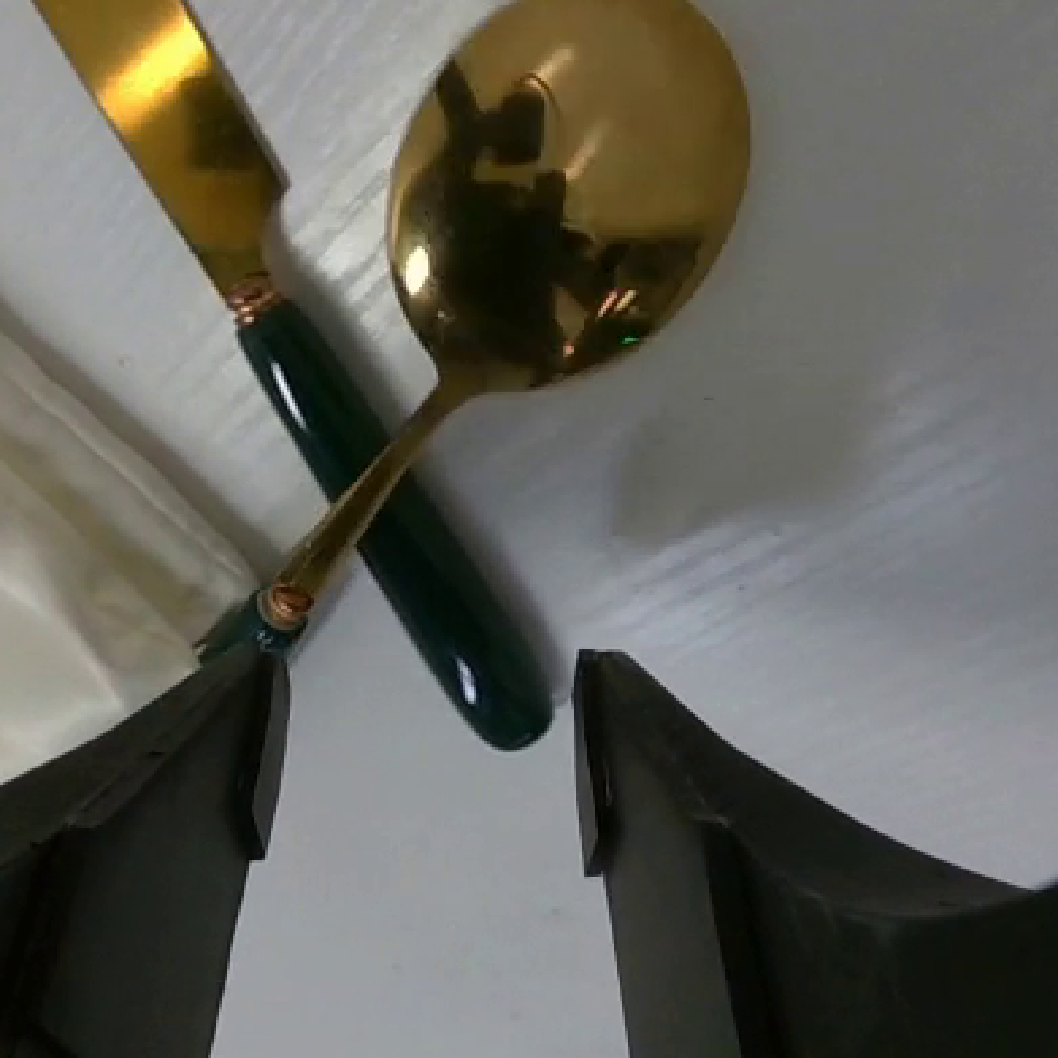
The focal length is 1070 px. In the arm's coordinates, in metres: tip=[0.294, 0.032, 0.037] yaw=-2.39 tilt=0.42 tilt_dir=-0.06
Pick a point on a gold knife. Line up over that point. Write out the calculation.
Gold knife: at (161, 74)
Where the gripper would land: (464, 603)
Gap right in the picture ≈ -0.044 m
Gap up in the picture ≈ 0.074 m
Picture right, in the arm's axes = (cos(yaw), sin(yaw)) = (cos(-2.39), sin(-2.39)) = (-0.731, -0.683)
Picture up, in the arm's axes = (-sin(yaw), cos(yaw)) = (0.683, -0.731)
Move = gap right * picture right + gap up * picture up = -0.044 * (-0.731, -0.683) + 0.074 * (0.683, -0.731) = (0.083, -0.024) m
New position = tip + move = (0.294, 0.032) + (0.083, -0.024) = (0.377, 0.008) m
Distance to move = sqrt(0.083^2 + (-0.024)^2) = 0.086 m
Lined up before moving (within 0.02 m)? 0.086 >= 0.02, so no
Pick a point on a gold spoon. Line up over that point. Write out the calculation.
Gold spoon: at (566, 155)
Where the gripper would land: (464, 603)
Gap right in the picture ≈ 0.013 m
Gap up in the picture ≈ 0.068 m
Picture right, in the arm's axes = (cos(yaw), sin(yaw)) = (cos(-2.39), sin(-2.39)) = (-0.731, -0.683)
Picture up, in the arm's axes = (-sin(yaw), cos(yaw)) = (0.683, -0.731)
Move = gap right * picture right + gap up * picture up = 0.013 * (-0.731, -0.683) + 0.068 * (0.683, -0.731) = (0.037, -0.059) m
New position = tip + move = (0.294, 0.032) + (0.037, -0.059) = (0.331, -0.027) m
Distance to move = sqrt(0.037^2 + (-0.059)^2) = 0.070 m
Lined up before moving (within 0.02 m)? 0.070 >= 0.02, so no
